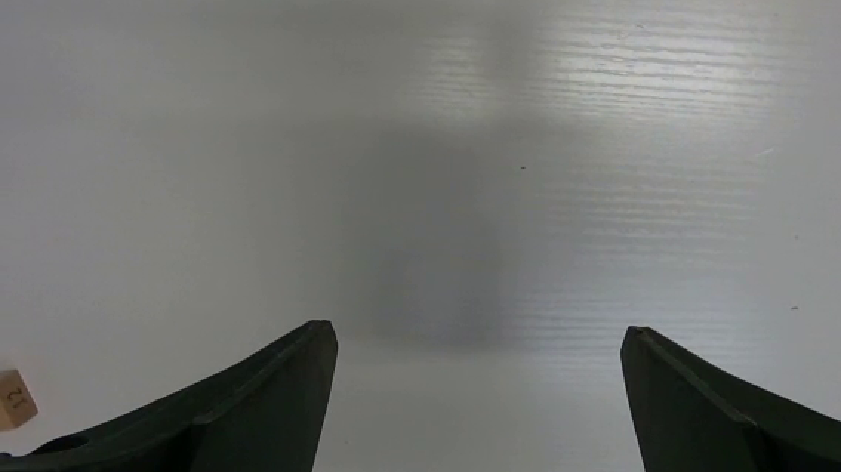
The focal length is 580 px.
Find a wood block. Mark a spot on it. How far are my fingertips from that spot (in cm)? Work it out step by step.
Where the fingertips would meet: pixel (473, 340), depth: about 14.9 cm
Wood block: pixel (18, 407), depth: about 27.4 cm
Ahead = object depth - fingertip depth = 27.4 - 14.9 = 12.5 cm
Right of the fingertips: about -21.9 cm
Down from the fingertips: about 5.1 cm
Distance = sqrt(ahead^2 + right^2 + down^2) = sqrt(12.5^2 + (-21.9)^2 + 5.1^2) = 25.7 cm
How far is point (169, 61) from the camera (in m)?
0.228
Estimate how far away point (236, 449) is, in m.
0.091
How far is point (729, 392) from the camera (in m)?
0.096
